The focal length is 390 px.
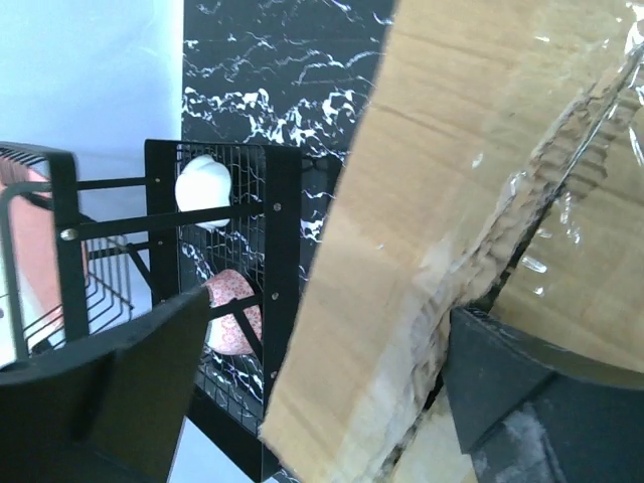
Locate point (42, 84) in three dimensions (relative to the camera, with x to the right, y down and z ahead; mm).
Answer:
(-359, -206, 496)

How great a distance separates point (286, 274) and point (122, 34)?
42.1cm

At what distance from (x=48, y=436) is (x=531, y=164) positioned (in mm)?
129

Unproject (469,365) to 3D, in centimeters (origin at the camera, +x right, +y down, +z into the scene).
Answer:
(4.2, 3.5, 11.2)

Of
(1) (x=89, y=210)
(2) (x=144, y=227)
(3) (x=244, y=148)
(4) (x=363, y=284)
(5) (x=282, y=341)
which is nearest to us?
(4) (x=363, y=284)

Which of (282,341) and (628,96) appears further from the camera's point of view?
(282,341)

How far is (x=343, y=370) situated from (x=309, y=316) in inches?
1.20

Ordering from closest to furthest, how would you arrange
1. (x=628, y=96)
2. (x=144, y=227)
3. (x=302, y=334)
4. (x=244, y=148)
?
(x=628, y=96)
(x=302, y=334)
(x=144, y=227)
(x=244, y=148)

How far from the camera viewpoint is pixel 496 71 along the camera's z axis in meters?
0.12

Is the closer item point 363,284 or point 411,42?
point 411,42

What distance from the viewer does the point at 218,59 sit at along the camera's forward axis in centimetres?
52.2

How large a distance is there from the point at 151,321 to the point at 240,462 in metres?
0.48

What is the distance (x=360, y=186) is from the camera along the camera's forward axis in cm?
15.5

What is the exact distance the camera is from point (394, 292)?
5.82 inches

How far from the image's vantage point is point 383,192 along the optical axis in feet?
0.48

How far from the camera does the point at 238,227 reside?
54.7 cm

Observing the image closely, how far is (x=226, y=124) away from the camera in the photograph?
0.53 m

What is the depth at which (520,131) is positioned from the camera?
4.39 inches

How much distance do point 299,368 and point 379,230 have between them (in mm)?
90

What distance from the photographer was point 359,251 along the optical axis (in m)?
0.16

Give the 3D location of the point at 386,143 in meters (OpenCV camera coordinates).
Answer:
(0.023, -0.037, 0.144)

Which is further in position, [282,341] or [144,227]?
[282,341]
